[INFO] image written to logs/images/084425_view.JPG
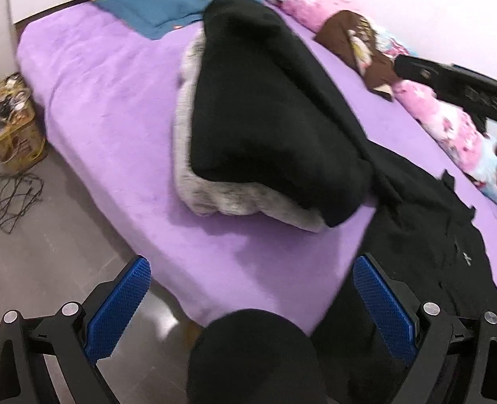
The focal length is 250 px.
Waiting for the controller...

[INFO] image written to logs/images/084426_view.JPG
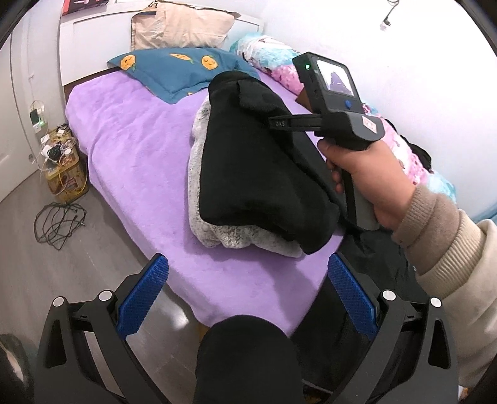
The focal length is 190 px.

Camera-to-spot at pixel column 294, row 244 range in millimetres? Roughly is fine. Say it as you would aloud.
three hundred eighty-two millimetres

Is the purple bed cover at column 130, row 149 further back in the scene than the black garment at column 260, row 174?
yes

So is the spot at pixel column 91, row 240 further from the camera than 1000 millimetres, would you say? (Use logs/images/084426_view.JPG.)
no

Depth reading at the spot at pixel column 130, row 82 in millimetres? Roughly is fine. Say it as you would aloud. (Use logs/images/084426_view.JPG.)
five hundred seventy-eight millimetres

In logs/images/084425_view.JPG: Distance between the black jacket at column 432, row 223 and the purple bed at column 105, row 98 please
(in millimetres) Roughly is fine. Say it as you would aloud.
eight hundred thirty-three millimetres

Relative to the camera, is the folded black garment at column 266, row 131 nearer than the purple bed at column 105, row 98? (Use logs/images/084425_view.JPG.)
yes

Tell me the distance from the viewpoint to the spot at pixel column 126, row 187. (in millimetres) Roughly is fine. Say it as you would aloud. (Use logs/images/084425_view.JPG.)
three hundred seventy-four millimetres

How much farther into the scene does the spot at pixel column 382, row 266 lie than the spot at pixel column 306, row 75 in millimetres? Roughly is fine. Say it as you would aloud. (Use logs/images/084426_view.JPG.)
two hundred seventy-five millimetres

